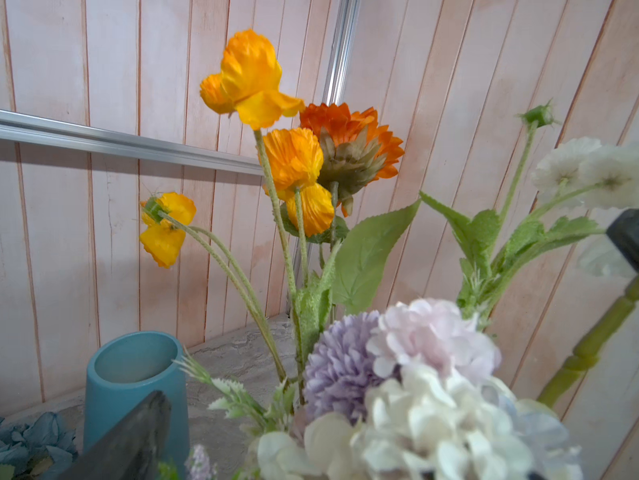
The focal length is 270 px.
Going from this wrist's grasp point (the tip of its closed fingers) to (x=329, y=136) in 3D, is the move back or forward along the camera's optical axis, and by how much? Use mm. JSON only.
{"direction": "forward", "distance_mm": 97}

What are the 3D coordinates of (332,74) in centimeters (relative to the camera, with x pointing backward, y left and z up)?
(-67.1, -2.9, 37.5)

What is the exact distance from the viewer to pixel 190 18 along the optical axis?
16.86 inches

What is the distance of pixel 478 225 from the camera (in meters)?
0.17

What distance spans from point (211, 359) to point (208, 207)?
0.29 metres

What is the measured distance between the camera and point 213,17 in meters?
0.46

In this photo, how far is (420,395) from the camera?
0.07 m

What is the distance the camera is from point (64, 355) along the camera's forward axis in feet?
1.29

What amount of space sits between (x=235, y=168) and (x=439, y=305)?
49.4cm

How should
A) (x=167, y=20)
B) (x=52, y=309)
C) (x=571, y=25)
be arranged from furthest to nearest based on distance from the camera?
(x=571, y=25), (x=167, y=20), (x=52, y=309)

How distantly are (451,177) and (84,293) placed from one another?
69.0cm

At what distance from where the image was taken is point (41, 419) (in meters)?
0.28

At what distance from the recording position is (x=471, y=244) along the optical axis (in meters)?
0.17

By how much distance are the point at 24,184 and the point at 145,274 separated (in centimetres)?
20.7

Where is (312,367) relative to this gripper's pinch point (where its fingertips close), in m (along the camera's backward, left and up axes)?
(-0.007, -0.007, 0.009)

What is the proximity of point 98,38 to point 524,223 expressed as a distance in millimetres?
530

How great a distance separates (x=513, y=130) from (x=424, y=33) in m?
0.26

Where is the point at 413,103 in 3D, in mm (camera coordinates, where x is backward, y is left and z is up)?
(-599, -196, 268)

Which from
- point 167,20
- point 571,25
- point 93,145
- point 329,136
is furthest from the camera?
point 571,25

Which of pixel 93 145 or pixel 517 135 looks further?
pixel 517 135

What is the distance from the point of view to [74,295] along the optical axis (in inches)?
15.28

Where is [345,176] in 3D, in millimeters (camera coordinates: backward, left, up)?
(-200, -18, 43)

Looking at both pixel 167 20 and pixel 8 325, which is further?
pixel 167 20

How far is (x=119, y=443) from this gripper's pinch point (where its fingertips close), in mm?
51

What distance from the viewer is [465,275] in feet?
0.58

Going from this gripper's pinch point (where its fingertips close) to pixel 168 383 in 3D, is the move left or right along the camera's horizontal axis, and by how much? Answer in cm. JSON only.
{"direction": "left", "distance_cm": 11.4}
